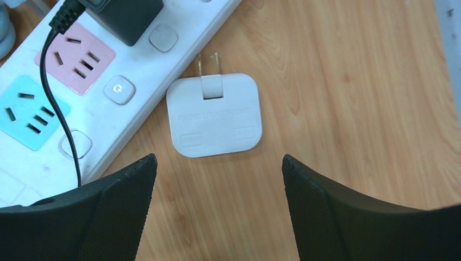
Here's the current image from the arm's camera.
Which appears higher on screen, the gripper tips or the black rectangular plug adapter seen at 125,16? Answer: The black rectangular plug adapter seen at 125,16 is higher in the picture.
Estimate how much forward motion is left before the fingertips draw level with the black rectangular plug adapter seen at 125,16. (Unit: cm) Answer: Around 3.5cm to go.
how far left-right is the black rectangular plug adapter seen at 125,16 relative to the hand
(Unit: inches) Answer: About 1.8in left.
